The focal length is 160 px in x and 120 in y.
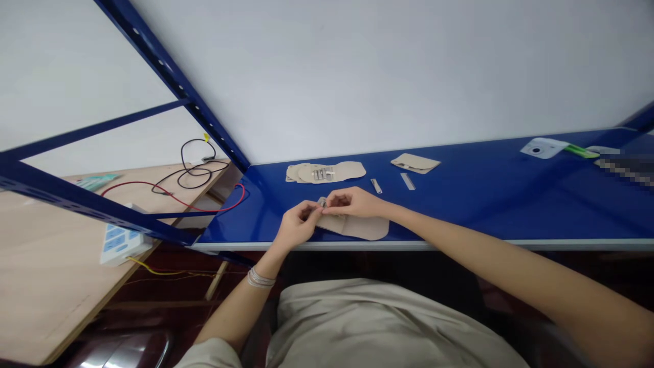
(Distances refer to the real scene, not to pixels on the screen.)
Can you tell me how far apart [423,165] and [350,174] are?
0.630 feet

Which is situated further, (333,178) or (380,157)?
(380,157)

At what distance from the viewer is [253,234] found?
0.601 m

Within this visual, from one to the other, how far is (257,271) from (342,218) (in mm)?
200

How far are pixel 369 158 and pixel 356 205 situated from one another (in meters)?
0.290

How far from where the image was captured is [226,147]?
1.730ft

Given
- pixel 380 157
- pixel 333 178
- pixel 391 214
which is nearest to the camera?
pixel 391 214

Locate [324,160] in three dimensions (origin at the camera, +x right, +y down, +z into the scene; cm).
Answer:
(-1.2, -10.7, 56.5)

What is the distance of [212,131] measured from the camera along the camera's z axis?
0.472 m

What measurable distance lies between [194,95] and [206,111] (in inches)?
2.00

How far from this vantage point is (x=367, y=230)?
0.319 metres

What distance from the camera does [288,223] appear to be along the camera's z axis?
0.934ft

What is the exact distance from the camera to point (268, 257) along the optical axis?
0.270 m

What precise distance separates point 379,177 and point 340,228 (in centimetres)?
22.3

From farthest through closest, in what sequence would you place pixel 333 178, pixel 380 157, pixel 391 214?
pixel 380 157 → pixel 333 178 → pixel 391 214

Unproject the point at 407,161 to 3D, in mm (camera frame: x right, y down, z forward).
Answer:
(223, -83, 481)

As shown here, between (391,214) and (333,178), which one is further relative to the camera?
(333,178)

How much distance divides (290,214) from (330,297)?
0.239m

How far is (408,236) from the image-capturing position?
0.317 meters

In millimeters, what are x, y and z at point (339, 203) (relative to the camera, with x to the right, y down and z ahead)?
(25, 56, 353)

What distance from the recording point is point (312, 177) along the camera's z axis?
1.535 ft

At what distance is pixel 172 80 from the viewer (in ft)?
1.162
